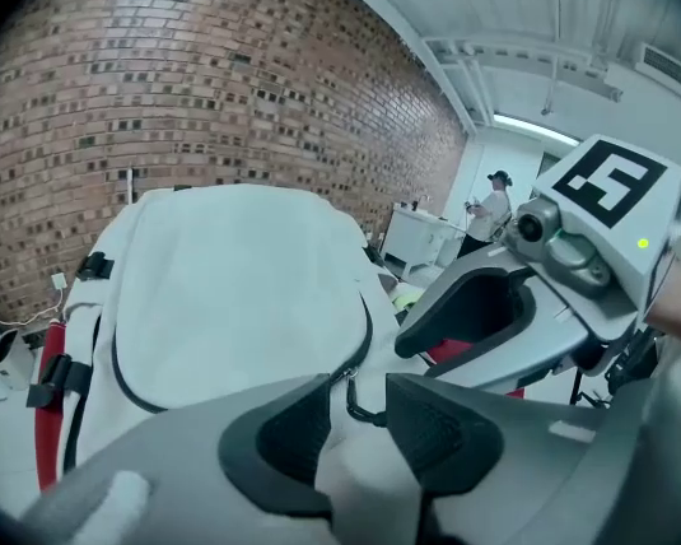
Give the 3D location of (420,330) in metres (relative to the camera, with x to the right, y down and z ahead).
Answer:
(0.057, 0.042, 0.127)

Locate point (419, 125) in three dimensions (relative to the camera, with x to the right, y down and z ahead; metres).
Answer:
(0.855, -1.667, 1.762)

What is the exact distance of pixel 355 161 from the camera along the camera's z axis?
1515 millimetres

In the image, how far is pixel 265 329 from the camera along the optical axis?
0.486 ft

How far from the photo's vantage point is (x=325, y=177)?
1.420 metres

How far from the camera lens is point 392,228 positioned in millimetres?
2322

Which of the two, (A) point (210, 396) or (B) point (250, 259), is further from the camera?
(B) point (250, 259)

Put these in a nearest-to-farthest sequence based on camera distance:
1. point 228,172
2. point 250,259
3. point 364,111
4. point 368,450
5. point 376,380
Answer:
point 368,450
point 376,380
point 250,259
point 228,172
point 364,111

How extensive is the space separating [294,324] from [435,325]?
0.374 ft

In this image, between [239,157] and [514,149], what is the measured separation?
3937mm

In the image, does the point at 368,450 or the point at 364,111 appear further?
the point at 364,111

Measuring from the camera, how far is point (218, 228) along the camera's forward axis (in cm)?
19.6

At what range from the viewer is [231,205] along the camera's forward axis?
8.73 inches

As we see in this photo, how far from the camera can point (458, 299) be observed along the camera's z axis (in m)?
0.130

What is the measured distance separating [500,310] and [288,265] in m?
0.198

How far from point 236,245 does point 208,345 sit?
0.352ft

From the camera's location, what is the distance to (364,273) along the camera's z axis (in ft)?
0.761
